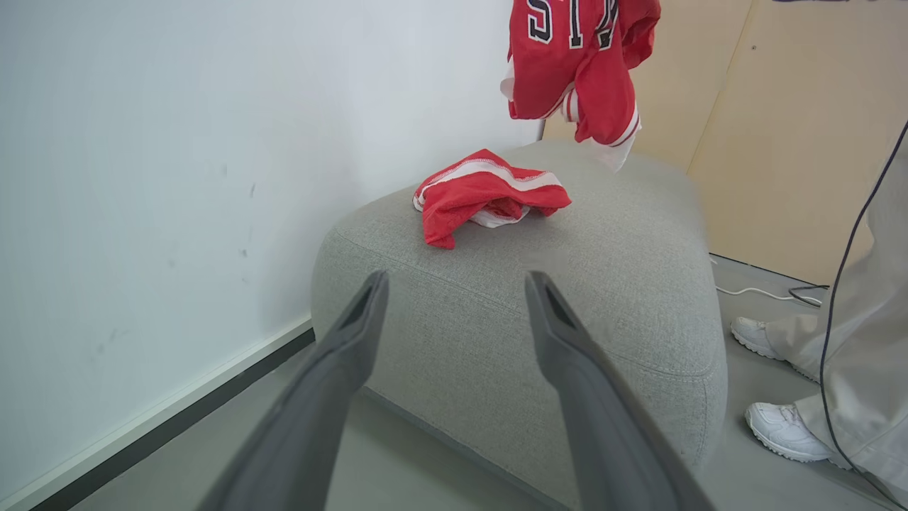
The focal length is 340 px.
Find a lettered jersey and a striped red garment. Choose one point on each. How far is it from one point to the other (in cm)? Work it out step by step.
Lettered jersey: pixel (573, 56), depth ~ 32.5 cm
Striped red garment: pixel (489, 196), depth ~ 41.7 cm
Difference in the image plane ~ 13.8 cm
Depth difference = 41.7 - 32.5 = 9.2 cm
Distance = sqrt(difference in the image plane**2 + depth difference**2) = sqrt(13.8**2 + 9.2**2) = 16.6 cm
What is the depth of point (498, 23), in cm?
91.7
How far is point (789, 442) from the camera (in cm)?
59.6
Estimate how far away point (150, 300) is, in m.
0.418
